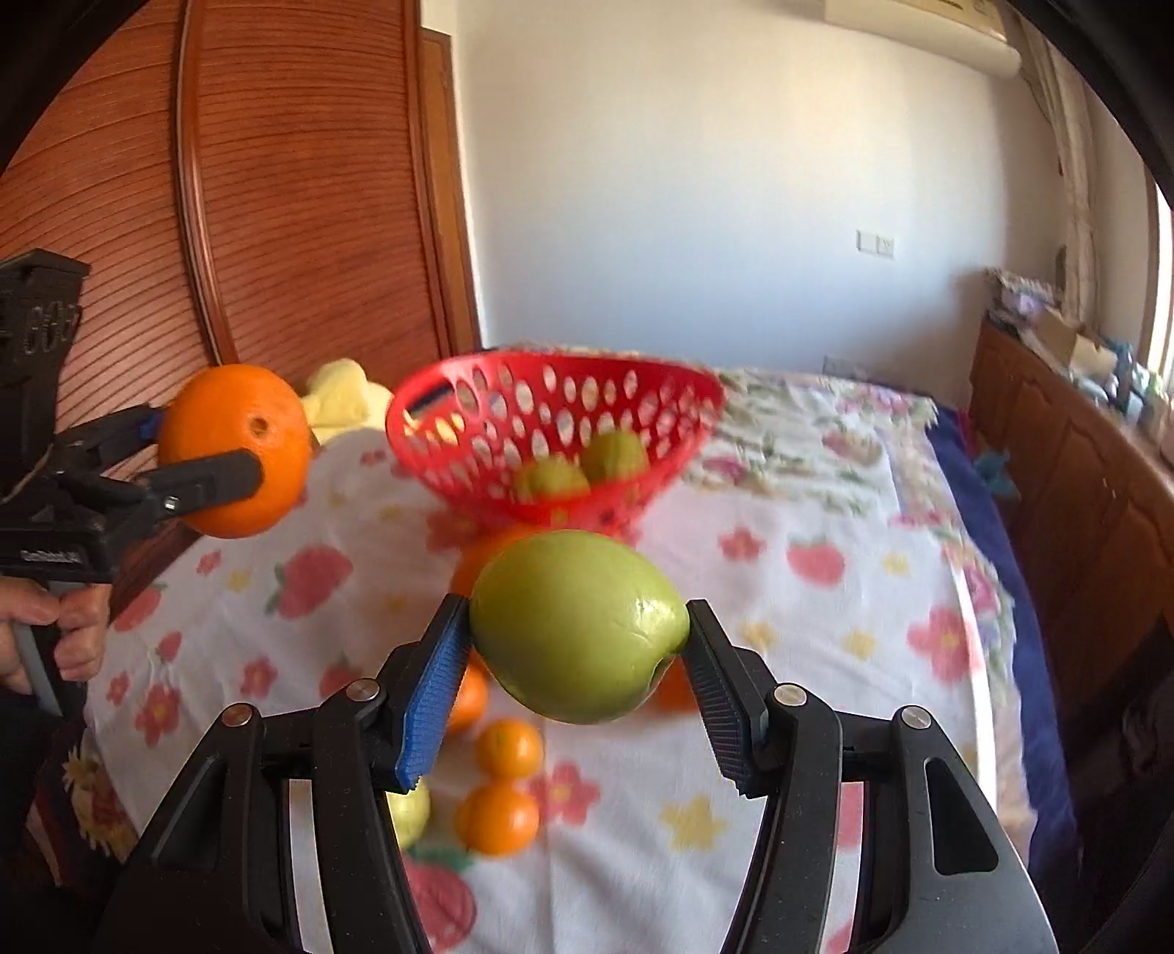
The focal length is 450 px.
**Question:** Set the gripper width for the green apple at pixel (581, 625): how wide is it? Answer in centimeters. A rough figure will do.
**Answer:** It measures about 5 cm.

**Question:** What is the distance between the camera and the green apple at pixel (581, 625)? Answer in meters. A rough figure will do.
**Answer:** The green apple at pixel (581, 625) sits about 0.09 m away.

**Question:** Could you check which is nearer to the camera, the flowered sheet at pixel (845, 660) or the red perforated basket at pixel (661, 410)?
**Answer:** The flowered sheet is nearer the lens.

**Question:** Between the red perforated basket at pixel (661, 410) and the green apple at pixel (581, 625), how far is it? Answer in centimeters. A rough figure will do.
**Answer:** It's about 31 cm.

